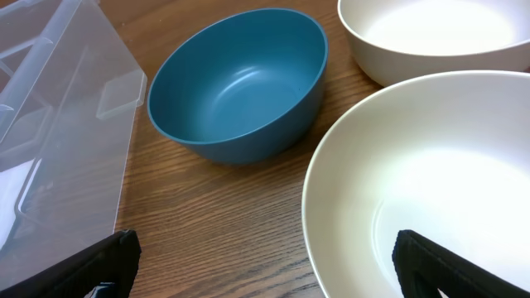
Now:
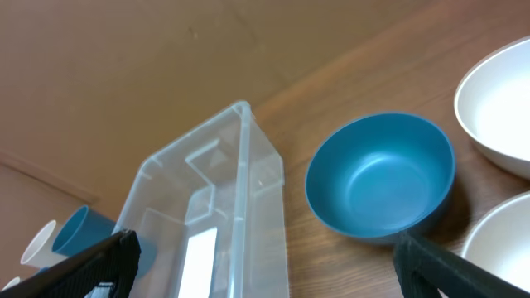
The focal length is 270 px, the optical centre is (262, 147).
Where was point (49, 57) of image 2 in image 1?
out of view
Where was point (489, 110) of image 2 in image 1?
[370, 27]
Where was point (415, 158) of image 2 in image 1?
[291, 72]
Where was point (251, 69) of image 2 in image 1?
out of view
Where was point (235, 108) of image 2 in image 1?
out of view
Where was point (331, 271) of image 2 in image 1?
[174, 201]
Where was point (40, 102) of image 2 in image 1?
out of view
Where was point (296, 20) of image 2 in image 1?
out of view
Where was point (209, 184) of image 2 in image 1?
[44, 105]
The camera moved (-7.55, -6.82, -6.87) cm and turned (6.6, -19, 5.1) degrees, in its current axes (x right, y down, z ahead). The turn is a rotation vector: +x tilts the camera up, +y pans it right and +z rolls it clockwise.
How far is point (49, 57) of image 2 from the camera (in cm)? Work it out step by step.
In image 1: out of view, so can't triangulate
Depth by eye ≈ 63.4 cm
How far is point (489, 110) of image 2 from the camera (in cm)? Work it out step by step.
In image 1: (370, 27)
Lens distortion: small
With the camera's turn undone = (370, 27) rotated by (-6.6, 19, -5.1) degrees = (472, 28)
Parallax in y = 28 - 110 = -82 px
Pixels from centre = 28 - 147 = -119 px
Depth = (focal length × move down - pixels from centre × move ahead) / parallax = (270 × (-6.82) - (-119) × (-6.87)) / (-82) = (-1841.4 - 817.53) / (-82) = -2658.93 / (-82) = 32.4 cm
